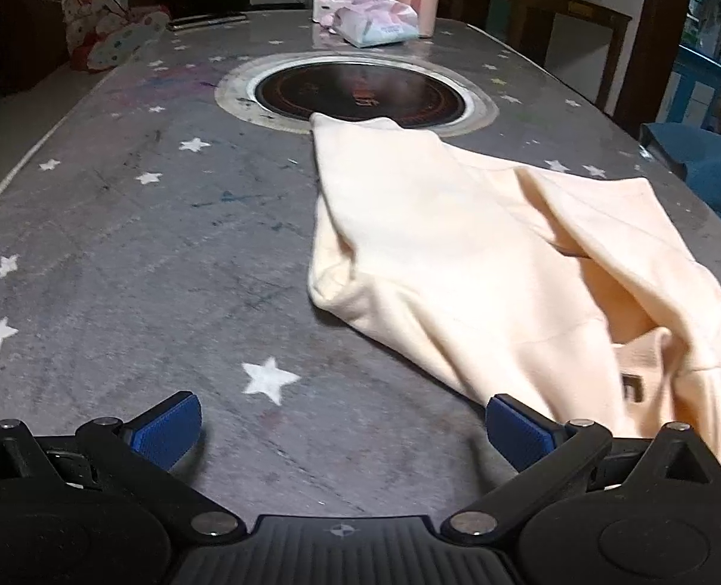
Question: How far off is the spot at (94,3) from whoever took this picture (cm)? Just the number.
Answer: 266.8

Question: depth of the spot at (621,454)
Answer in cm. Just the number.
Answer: 8.5

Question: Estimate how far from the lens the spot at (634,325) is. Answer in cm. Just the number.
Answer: 18.4

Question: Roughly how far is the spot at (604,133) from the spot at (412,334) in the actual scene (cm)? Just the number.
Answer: 43.1

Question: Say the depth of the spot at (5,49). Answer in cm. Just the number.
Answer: 218.0

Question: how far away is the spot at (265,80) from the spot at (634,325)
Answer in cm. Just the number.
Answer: 46.2

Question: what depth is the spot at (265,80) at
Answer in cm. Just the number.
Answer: 47.4

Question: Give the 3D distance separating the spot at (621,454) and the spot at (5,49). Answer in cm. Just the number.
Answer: 395.9

